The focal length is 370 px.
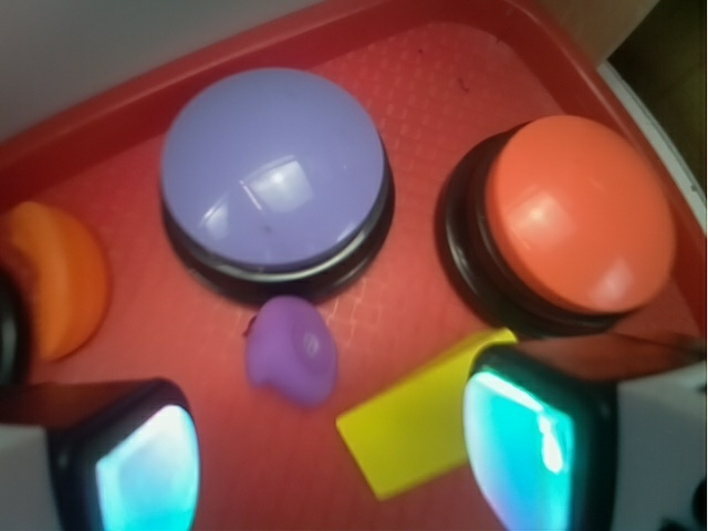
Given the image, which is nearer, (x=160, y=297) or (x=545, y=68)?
(x=160, y=297)

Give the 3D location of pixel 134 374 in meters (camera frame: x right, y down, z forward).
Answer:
(-0.072, 0.037, 0.127)

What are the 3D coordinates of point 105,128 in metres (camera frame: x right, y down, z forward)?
(-0.091, -0.056, 0.139)

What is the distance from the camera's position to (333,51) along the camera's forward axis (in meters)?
0.163

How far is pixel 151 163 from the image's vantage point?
14.6cm

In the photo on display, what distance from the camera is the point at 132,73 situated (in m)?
0.138

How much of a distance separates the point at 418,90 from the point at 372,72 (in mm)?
23

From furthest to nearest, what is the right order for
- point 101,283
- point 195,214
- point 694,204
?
point 694,204, point 101,283, point 195,214

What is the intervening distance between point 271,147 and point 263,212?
21mm

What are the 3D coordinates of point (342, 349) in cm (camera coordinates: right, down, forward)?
(0.2, 2.9, 13.4)

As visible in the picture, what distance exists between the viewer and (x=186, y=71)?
0.465 feet

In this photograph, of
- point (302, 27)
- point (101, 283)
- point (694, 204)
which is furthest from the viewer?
point (694, 204)

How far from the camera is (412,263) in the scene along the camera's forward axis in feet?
0.471

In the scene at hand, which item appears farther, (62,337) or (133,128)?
(133,128)

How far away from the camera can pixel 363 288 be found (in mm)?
140

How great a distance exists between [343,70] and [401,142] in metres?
0.044

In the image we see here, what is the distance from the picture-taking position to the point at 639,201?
0.119 meters

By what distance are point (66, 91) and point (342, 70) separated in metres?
0.113

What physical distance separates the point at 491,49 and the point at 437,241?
0.108 metres

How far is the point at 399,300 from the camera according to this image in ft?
0.459

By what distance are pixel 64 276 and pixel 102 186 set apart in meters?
0.042

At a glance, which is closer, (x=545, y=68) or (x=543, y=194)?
(x=543, y=194)

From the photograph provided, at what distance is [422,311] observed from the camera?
140 mm
